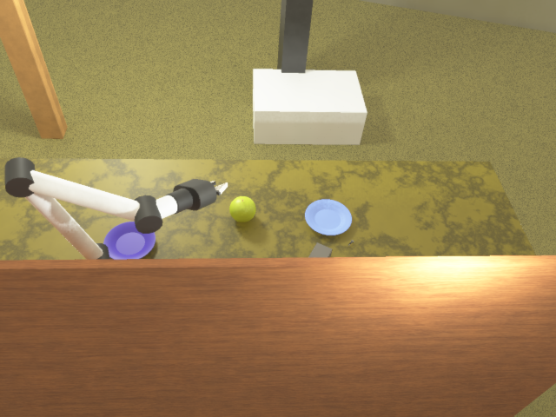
Question: which one closer to camera, the point at (178, 390) or the point at (46, 175)?
Answer: The point at (46, 175).

Question: Range to the plate seen at (327, 217)?
Answer: 5.2 feet.

Question: How far apart, point to point, are the point at (151, 239) and the plate seen at (327, 217)?
Answer: 1.9 feet.

Question: how far is the point at (46, 175) from the point at (323, 227) in real life
Answer: 2.8 feet.

Question: Need to know how much deeper the point at (349, 155) is than the point at (76, 369).
Answer: 5.4 feet.

